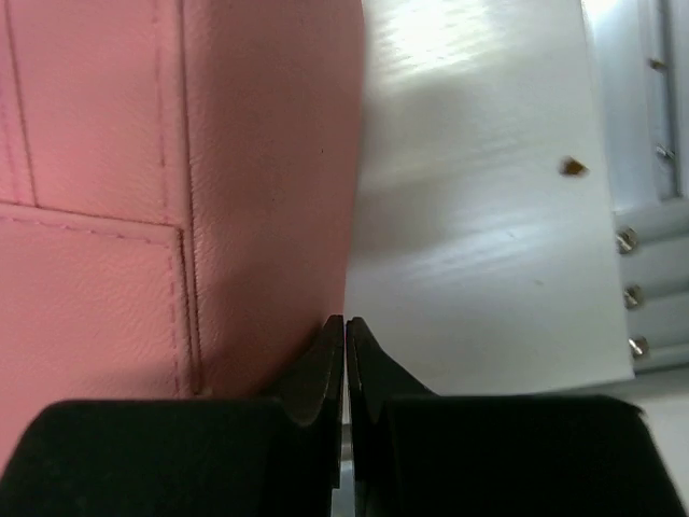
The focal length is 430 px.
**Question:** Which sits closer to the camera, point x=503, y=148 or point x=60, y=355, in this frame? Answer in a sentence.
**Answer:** Weighing point x=503, y=148 against point x=60, y=355 for camera distance, the nearer is point x=60, y=355.

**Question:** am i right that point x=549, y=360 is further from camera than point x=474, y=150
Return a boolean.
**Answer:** True

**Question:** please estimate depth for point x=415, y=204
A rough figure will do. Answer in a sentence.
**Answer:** The camera's distance to point x=415, y=204 comes out to 186 mm.

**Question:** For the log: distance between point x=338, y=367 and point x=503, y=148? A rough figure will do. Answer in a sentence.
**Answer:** The straight-line distance between point x=338, y=367 and point x=503, y=148 is 121 mm.

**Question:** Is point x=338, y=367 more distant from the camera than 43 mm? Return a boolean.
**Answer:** True

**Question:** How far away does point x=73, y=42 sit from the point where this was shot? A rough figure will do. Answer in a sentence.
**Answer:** Looking through the camera, point x=73, y=42 is about 66 mm away.

